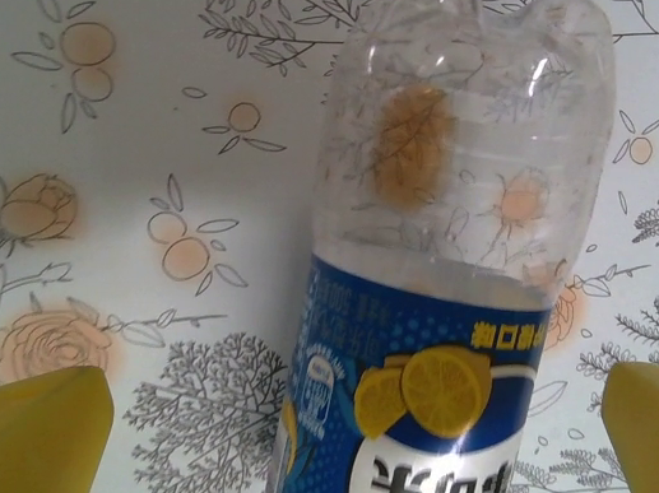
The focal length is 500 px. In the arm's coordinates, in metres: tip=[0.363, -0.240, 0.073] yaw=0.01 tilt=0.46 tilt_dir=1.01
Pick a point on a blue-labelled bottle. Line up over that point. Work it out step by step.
Blue-labelled bottle: at (445, 282)
Spot straight below the gripper: (354, 384)
Offset right in the image ~ 0.017 m
Offset up in the image ~ 0.020 m
Image right, in the arm's axes = (cos(yaw), sin(yaw)) = (cos(0.01), sin(0.01)) = (1.000, 0.010)
Image up, in the arm's axes = (-sin(yaw), cos(yaw)) = (-0.010, 1.000)
Move = offset right * image right + offset up * image up = 0.017 * (1.000, 0.010) + 0.020 * (-0.010, 1.000) = (0.017, 0.020) m
Goal = tip + move = (0.363, -0.240) + (0.017, 0.020) = (0.380, -0.220) m
Length of the move = sqrt(0.017**2 + 0.020**2) = 0.026 m
Lined up to begin with (within 0.02 m)? 0.026 >= 0.02, so no
